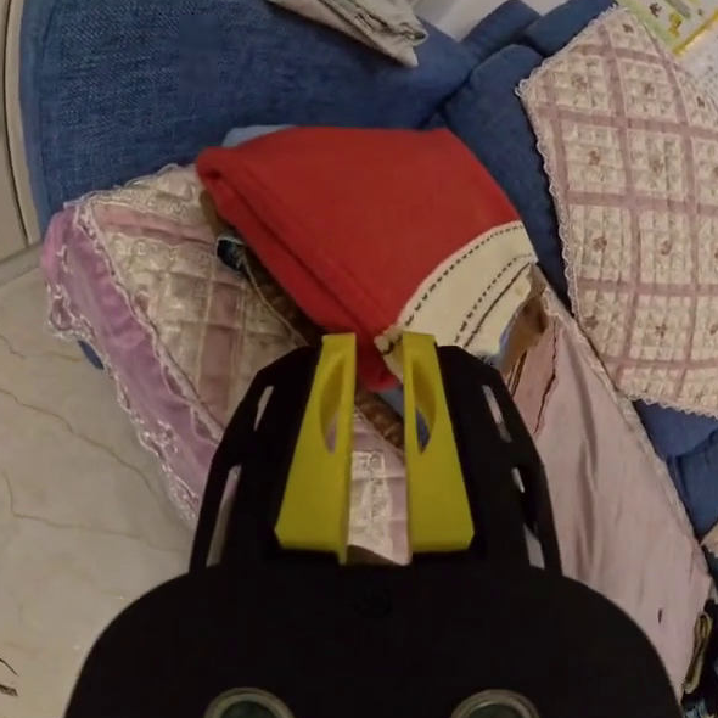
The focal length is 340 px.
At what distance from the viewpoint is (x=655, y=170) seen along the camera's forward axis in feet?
1.572

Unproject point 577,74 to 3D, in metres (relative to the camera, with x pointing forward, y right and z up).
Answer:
(0.461, 0.449, 0.583)

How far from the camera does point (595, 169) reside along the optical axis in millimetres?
517

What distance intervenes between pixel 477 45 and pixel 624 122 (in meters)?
0.433

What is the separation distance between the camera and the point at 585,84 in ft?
1.520

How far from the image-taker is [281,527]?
6.7 cm

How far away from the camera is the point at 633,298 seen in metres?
0.581

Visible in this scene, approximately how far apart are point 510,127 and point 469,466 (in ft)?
2.354

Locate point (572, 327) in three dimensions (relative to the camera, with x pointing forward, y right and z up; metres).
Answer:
(0.657, 0.466, 0.062)

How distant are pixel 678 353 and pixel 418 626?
900mm

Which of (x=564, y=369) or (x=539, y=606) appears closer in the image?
(x=539, y=606)

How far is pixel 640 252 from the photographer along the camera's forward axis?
54.2 cm

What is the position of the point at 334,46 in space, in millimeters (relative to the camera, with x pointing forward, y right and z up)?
(287, -34, 350)

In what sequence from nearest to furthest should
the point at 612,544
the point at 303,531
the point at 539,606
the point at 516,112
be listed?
1. the point at 539,606
2. the point at 303,531
3. the point at 612,544
4. the point at 516,112

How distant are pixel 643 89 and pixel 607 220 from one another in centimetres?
33.4

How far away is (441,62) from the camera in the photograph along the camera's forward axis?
478 mm

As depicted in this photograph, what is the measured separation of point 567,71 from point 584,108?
0.093 m

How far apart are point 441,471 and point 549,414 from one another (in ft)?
1.584

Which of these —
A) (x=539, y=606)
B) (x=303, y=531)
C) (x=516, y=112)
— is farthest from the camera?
(x=516, y=112)

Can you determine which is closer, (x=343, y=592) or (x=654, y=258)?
(x=343, y=592)

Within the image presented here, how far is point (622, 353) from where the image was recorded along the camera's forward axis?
639mm

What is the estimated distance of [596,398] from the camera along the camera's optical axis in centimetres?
61.1
